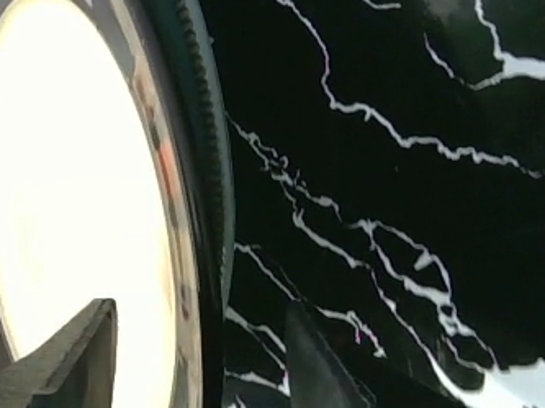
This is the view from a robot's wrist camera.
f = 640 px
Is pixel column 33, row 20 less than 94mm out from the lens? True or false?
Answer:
False.
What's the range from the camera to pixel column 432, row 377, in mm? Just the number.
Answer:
151
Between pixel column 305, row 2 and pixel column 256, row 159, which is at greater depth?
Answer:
pixel column 256, row 159
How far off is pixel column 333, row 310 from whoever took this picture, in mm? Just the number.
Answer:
168
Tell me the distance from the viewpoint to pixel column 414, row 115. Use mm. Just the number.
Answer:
139
